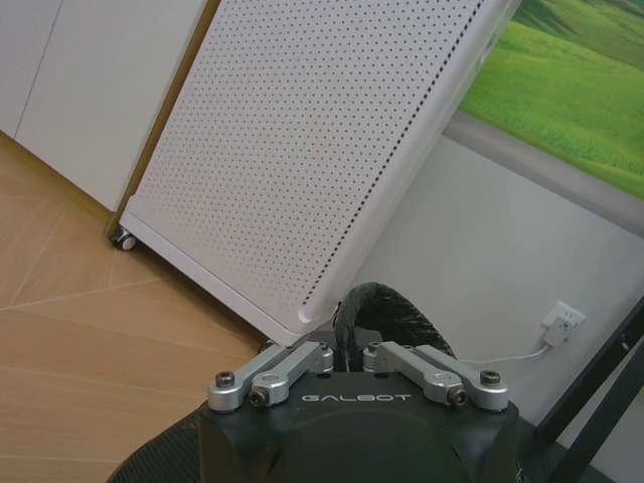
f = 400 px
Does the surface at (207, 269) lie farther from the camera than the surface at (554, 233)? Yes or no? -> No
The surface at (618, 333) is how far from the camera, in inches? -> 39.5 in
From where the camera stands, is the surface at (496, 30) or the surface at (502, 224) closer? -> The surface at (496, 30)
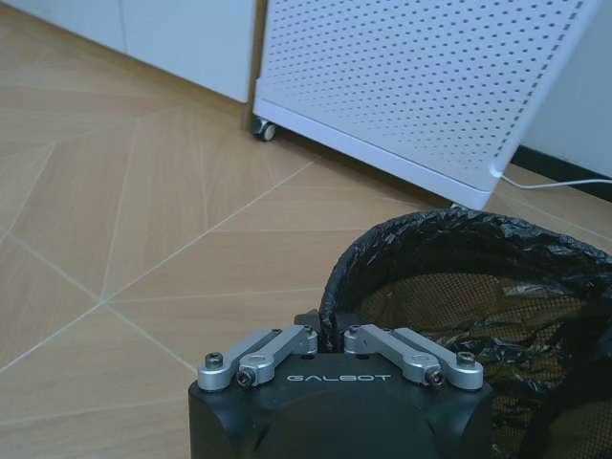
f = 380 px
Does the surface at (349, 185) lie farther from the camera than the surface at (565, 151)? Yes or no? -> No
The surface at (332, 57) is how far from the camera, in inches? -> 29.4 in
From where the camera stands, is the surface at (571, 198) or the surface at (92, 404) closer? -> The surface at (92, 404)
